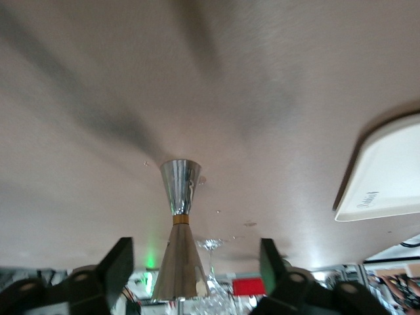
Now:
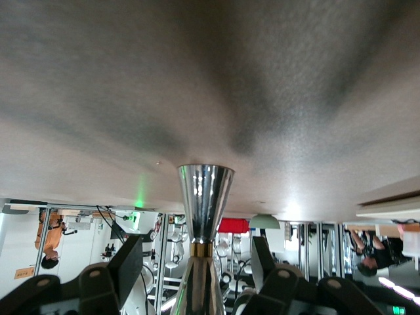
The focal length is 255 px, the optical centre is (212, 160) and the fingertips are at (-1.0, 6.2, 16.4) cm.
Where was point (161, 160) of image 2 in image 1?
[146, 160]
